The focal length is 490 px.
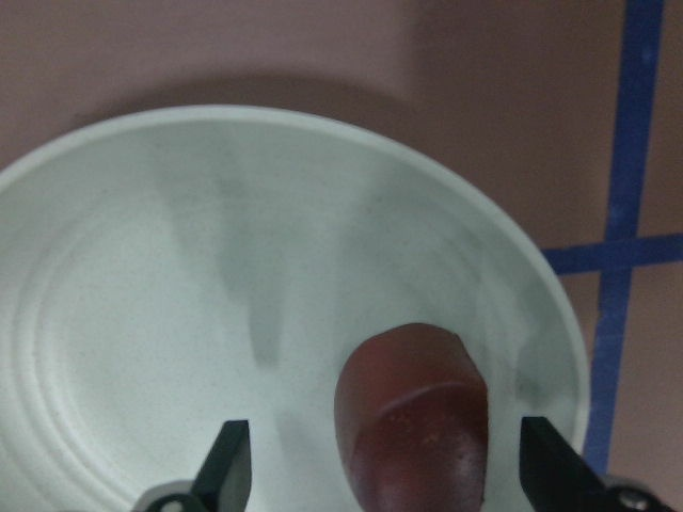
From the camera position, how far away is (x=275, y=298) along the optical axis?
155 mm

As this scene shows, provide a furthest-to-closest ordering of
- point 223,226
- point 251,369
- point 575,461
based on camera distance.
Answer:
point 251,369
point 223,226
point 575,461

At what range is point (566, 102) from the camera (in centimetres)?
13.3

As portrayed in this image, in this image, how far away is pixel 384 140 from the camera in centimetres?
11.1

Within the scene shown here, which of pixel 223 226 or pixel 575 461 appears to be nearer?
pixel 575 461

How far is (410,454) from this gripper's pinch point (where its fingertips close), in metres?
0.031

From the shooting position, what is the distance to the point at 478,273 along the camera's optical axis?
145mm

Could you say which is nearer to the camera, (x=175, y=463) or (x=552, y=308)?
(x=552, y=308)

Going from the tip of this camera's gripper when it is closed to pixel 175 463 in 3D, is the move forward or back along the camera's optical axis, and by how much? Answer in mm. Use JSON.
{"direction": "forward", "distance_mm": 23}

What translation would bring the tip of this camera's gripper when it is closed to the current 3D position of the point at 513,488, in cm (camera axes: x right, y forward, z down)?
(4.6, 0.8, 2.1)

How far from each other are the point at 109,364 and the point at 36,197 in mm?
65

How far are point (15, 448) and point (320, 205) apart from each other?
0.136 m

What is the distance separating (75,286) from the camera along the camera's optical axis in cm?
15.1

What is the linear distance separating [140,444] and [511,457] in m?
0.131

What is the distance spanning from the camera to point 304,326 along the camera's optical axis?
0.522 feet

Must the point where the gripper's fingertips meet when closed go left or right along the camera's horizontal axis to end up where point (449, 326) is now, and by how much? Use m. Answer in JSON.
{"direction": "right", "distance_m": 0.021}

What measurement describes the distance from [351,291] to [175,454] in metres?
0.094

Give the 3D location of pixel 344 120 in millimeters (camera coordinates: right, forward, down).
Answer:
(-1, 135, -37)

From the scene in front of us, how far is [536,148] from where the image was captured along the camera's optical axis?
0.139 metres

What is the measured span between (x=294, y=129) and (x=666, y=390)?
160mm

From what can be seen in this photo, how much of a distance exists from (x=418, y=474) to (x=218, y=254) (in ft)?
0.277

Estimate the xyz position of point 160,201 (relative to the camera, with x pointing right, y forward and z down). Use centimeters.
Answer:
(-5.2, 13.9, -1.5)

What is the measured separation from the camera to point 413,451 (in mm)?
131

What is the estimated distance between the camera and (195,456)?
18.2cm

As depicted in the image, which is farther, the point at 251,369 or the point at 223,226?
the point at 251,369

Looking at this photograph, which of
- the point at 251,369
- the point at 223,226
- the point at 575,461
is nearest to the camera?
the point at 575,461

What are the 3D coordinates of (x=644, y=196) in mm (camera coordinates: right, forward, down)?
(87, 144, -17)
